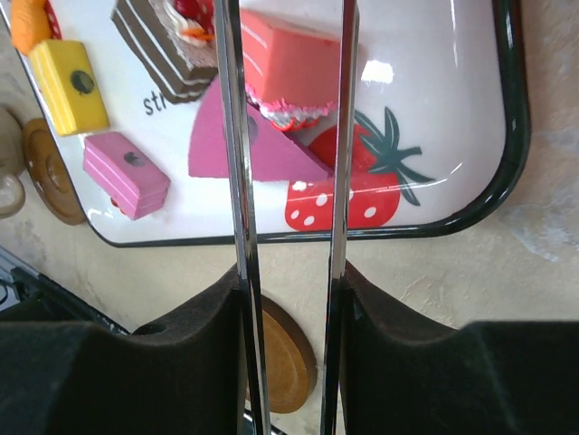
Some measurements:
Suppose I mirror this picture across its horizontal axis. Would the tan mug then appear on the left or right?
left
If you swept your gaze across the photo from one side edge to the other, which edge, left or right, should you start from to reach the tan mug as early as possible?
left
